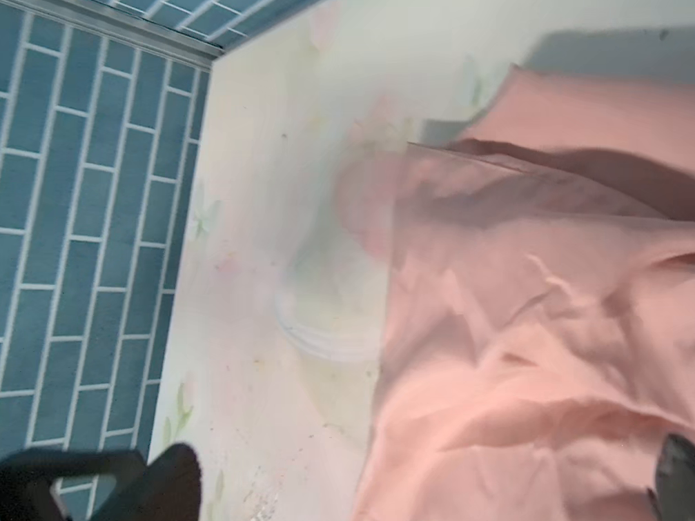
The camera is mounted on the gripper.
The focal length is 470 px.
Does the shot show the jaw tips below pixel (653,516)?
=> No.
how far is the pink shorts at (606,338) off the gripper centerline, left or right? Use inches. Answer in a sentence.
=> The lateral offset of the pink shorts at (606,338) from the gripper fingertips is 3 inches to the right.
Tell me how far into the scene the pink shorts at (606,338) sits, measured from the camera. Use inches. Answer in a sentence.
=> The z-distance from the camera to the pink shorts at (606,338) is 7 inches.
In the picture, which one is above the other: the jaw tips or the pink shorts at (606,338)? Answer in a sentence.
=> In the picture, the pink shorts at (606,338) is above the jaw tips.
